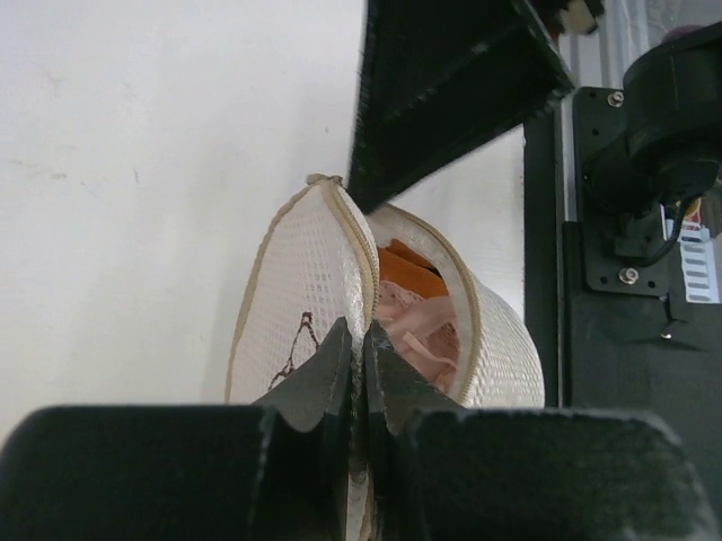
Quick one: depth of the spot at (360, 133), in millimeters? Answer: Roughly 148 millimeters
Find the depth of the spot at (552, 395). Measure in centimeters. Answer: Roughly 35.1 centimeters
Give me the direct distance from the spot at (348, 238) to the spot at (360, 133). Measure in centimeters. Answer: Roughly 3.5 centimeters
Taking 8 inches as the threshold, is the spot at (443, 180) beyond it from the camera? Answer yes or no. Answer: Yes
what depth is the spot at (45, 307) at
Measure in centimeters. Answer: Roughly 35.2 centimeters
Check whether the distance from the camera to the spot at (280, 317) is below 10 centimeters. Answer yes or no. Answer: No
